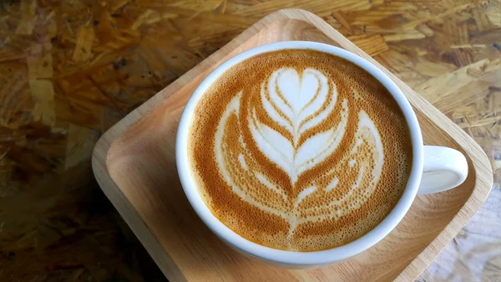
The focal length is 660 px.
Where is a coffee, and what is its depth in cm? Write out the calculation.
Pixel: (300, 150)
Edges: (189, 135), (410, 165)
Span in pixels = sqrt((410 - 189)^2 + (165 - 135)^2) = 223 px
Real span: about 10.1 cm
Distance = focal length * real span / span in pixels = 660 * 10.1 / 223 = 29.9 cm
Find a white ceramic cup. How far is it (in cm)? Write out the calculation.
Pixel: (431, 179)
Edges: (178, 166), (466, 171)
Span in pixels = sqrt((466 - 178)^2 + (171 - 166)^2) = 288 px
Real span: about 12.6 cm
Distance = focal length * real span / span in pixels = 660 * 12.6 / 288 = 28.9 cm
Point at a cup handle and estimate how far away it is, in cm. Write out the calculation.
Pixel: (442, 169)
Edges: (420, 193), (458, 151)
Span in pixels = sqrt((458 - 420)^2 + (193 - 151)^2) = 57 px
Real span: about 2.5 cm
Distance = focal length * real span / span in pixels = 660 * 2.5 / 57 = 28.9 cm
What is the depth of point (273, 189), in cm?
29.2
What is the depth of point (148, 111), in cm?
33.6
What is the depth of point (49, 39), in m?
0.395
